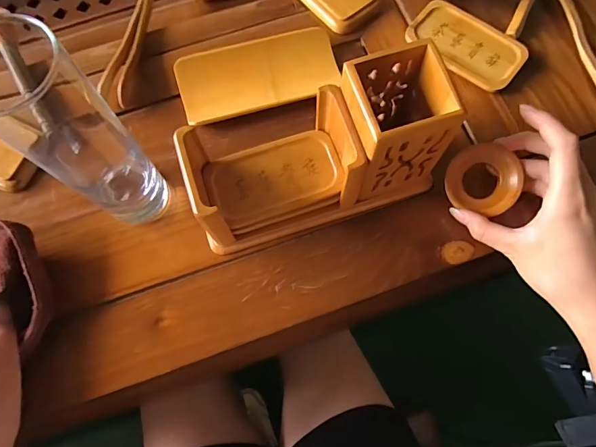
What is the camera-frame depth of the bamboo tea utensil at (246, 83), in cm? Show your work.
Opposite edges: (179, 94), (334, 55)
Actual size across the view ≈ 15.1 cm
Size in pixels = √((334 - 179)² + (94 - 55)²) = 160 px
Focal length ≈ 390 px
Distance = focal length · actual size / size in pixels = 390 · 15.1 / 160 = 36.8 cm
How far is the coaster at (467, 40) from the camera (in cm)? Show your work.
Opposite edges: (416, 17), (516, 75)
Actual size across the view ≈ 11.1 cm
Size in pixels = √((516 - 416)² + (75 - 17)²) = 116 px
Distance = focal length · actual size / size in pixels = 390 · 11.1 / 116 = 37.3 cm
